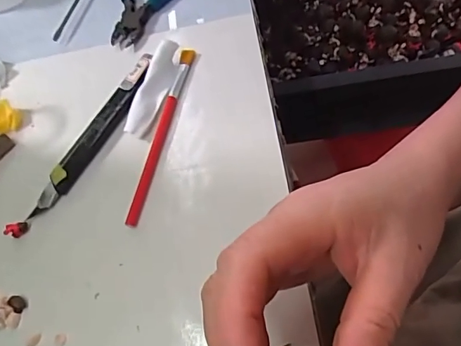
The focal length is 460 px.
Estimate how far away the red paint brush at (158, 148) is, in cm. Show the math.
Edge pixels: (190, 49), (130, 226)
Real size across the line of sight ≈ 12.9 cm
Size in pixels = √((190 - 130)² + (226 - 49)²) = 187 px
Distance = focal length × real size / size in pixels = 460 × 12.9 / 187 = 31.7 cm
